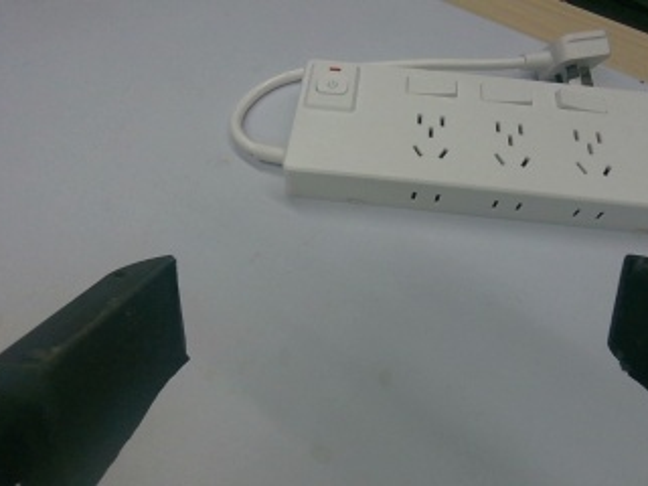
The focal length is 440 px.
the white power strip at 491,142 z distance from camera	23 cm
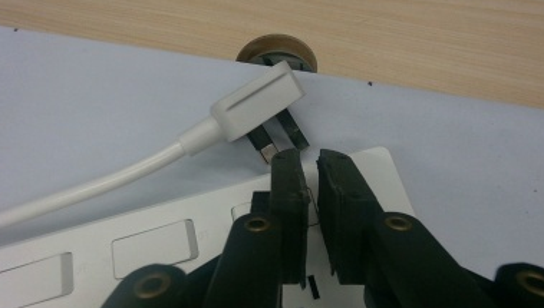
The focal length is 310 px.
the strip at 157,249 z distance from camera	11 cm
